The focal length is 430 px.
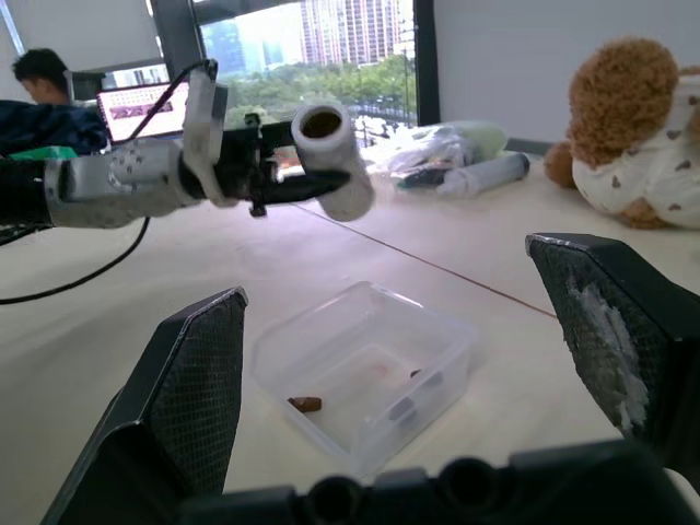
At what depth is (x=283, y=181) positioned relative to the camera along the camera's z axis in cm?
32.1

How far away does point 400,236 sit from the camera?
48.2 cm

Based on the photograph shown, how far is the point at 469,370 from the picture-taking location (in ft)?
0.881

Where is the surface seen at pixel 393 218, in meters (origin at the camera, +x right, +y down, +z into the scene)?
(0.058, -0.054, 0.533)

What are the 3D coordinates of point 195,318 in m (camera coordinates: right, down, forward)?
(-0.027, 0.010, 0.078)

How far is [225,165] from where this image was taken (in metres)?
0.319

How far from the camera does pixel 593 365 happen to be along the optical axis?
7.5 cm

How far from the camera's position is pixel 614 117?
0.381 metres

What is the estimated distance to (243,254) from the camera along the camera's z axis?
18.20 inches

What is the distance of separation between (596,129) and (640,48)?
7.0 centimetres

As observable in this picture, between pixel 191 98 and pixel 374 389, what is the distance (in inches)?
8.59

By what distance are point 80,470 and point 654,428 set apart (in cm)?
7.9

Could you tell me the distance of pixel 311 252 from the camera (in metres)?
0.458

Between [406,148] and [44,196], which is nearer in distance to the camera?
[44,196]

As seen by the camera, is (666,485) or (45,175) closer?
(666,485)

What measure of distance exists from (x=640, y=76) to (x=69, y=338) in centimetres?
51.6

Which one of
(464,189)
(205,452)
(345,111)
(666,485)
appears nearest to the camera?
(666,485)

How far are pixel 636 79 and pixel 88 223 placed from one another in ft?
1.570

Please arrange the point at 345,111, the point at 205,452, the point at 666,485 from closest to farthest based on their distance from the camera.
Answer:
the point at 666,485 < the point at 205,452 < the point at 345,111

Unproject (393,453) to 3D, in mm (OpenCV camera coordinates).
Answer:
(24, 97, 219)

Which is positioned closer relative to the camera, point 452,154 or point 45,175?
point 45,175

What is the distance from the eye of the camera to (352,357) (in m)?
0.289
